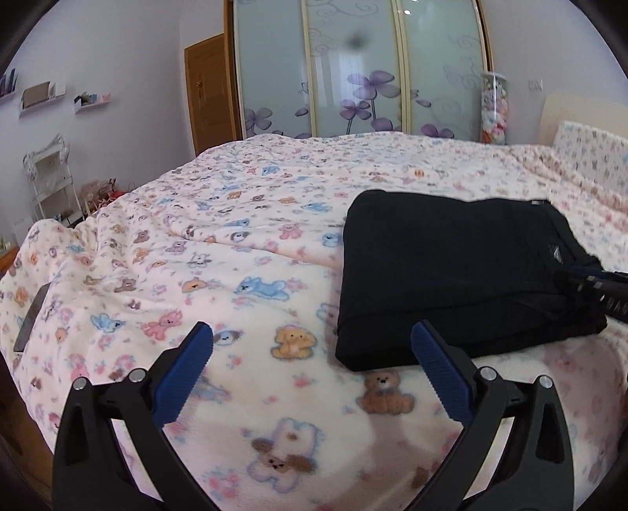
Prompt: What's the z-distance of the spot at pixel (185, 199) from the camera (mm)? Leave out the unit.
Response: 456

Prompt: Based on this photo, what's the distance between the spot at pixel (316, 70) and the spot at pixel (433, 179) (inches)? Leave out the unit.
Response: 75

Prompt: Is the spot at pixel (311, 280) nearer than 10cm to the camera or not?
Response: no

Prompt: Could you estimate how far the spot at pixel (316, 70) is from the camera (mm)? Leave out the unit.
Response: 1677

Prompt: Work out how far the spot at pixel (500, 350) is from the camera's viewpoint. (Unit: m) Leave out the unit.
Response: 0.12

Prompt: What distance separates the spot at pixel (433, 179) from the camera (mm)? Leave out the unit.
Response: 484

